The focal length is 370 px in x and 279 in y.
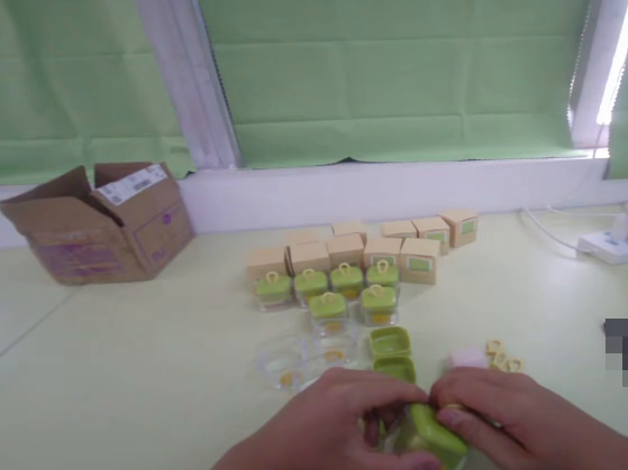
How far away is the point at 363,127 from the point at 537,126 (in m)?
0.38

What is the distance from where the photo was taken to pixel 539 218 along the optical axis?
635 mm

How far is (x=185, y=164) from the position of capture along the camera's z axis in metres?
0.83

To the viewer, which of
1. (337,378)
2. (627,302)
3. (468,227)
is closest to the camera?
(337,378)

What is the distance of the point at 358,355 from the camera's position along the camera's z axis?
43.1 centimetres

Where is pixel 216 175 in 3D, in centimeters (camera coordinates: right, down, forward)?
(-19.1, -16.0, 76.2)

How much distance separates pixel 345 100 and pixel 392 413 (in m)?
0.66

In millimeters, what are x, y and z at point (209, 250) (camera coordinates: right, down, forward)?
(-166, 30, 655)

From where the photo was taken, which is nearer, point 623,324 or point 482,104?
point 623,324

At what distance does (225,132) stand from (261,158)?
108 mm

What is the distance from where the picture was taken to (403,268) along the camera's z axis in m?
0.52

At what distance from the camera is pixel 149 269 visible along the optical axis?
656 mm

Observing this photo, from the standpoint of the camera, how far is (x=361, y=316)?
468 mm

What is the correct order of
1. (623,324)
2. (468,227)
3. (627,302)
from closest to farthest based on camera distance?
(623,324) < (627,302) < (468,227)

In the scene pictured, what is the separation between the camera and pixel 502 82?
0.64 metres

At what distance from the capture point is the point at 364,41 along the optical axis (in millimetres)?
621

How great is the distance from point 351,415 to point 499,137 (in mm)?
718

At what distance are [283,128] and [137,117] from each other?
0.970 feet

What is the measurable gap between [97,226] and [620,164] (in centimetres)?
89.9

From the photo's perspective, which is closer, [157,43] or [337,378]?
[337,378]

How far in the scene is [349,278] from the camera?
0.51 meters

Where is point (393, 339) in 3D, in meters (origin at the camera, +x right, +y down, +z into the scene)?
(0.089, 0.150, 0.421)
